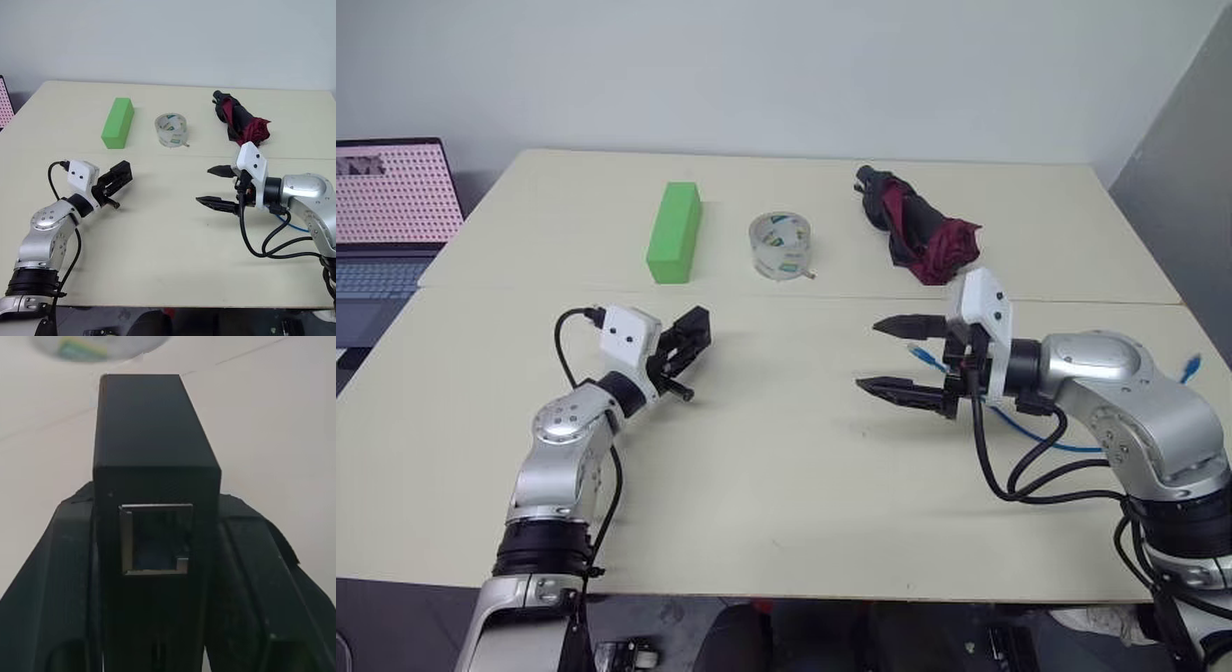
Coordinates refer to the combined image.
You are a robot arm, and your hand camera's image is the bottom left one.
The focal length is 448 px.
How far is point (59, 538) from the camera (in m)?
0.074
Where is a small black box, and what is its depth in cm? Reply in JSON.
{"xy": [154, 518], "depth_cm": 7.0}
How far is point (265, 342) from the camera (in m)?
0.264
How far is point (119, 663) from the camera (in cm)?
8.1
